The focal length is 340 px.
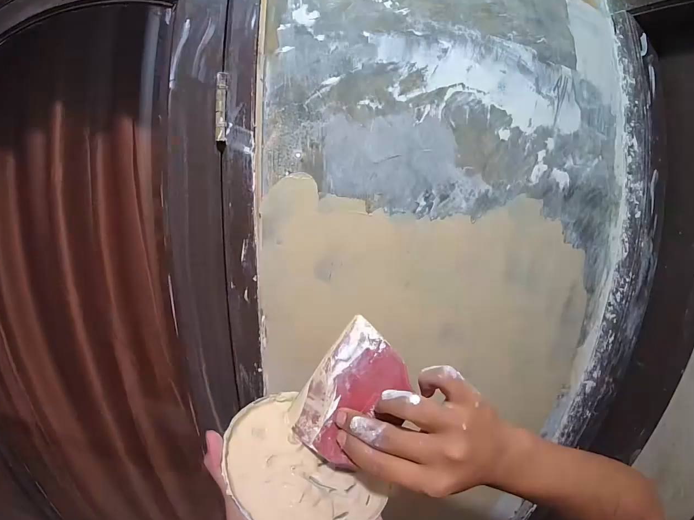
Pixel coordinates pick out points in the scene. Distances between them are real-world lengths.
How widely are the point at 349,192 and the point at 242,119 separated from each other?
146mm

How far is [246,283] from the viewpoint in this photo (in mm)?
392

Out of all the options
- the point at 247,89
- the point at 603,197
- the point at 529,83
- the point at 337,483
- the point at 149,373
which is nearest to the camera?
the point at 337,483

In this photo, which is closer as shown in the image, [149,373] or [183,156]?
[183,156]

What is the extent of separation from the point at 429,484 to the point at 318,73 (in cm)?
39.8

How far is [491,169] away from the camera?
1.297 ft

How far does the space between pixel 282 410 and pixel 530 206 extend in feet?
1.31

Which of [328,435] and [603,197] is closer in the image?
[328,435]

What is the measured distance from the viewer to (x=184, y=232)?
37.3cm

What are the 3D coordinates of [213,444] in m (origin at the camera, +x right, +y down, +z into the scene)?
(-0.105, 0.149, 0.229)

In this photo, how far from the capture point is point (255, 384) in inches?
16.79

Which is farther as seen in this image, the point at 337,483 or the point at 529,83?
the point at 529,83

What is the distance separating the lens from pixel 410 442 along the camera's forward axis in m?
0.20

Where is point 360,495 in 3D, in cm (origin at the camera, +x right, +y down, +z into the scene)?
(1.6, 20.6, 24.7)

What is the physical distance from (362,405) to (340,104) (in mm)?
306

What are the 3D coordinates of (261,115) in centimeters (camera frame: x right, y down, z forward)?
(-9.1, -16.1, 34.4)

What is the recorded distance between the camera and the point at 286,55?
0.33 m

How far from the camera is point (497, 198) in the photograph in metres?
0.41

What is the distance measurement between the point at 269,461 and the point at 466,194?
1.190 ft

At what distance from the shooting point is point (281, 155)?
14.11 inches

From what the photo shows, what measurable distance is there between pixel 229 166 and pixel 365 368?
259 mm

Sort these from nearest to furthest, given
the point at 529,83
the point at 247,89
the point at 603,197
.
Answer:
the point at 247,89 → the point at 529,83 → the point at 603,197

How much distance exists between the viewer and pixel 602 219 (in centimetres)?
43.7
